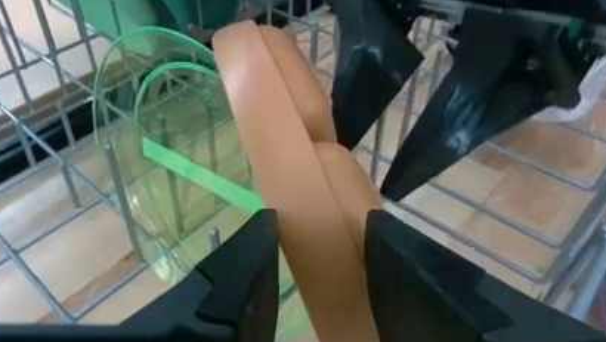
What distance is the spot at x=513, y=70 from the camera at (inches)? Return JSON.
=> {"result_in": 7.0}
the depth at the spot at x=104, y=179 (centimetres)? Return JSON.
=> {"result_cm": 38.7}
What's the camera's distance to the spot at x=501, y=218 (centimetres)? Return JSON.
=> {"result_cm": 37.3}
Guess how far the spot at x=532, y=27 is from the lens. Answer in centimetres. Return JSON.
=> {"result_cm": 15.9}
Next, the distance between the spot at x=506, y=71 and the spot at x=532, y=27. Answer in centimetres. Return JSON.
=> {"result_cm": 1.9}
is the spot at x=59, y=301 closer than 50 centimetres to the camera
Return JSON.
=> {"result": true}
